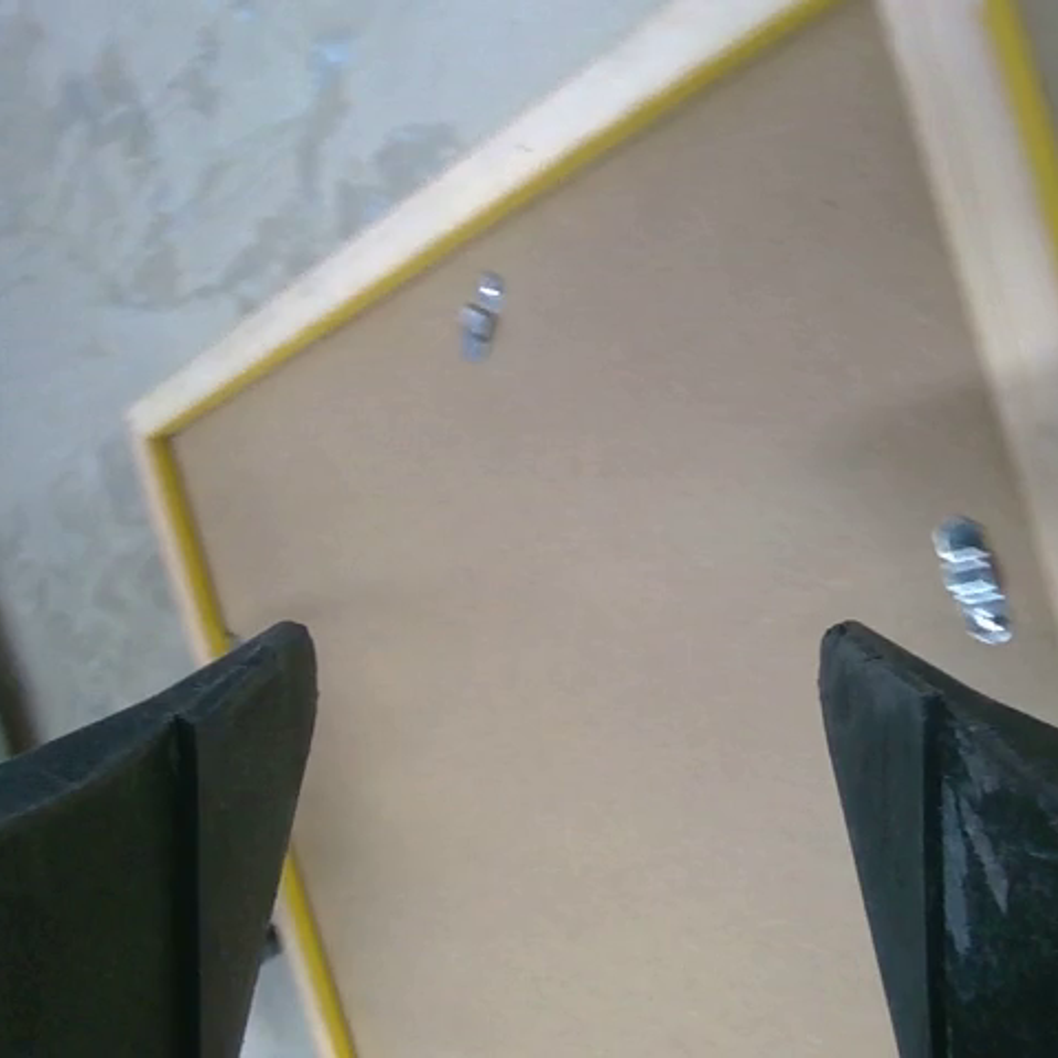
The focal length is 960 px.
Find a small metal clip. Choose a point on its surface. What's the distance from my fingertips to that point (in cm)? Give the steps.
Where the fingertips would meet: pixel (567, 643), depth ≈ 15.0 cm
Small metal clip: pixel (970, 578), depth ≈ 18.5 cm
Ahead = object depth - fingertip depth = 18.5 - 15.0 = 3.5 cm
Right of the fingertips ≈ 7.8 cm
Down from the fingertips ≈ -0.9 cm
Distance = √(ahead² + right² + down²) = √(3.5² + 7.8² + (-0.9)²) = 8.6 cm
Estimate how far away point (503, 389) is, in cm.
26.1
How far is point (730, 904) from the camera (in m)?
0.247
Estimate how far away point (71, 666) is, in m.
0.522
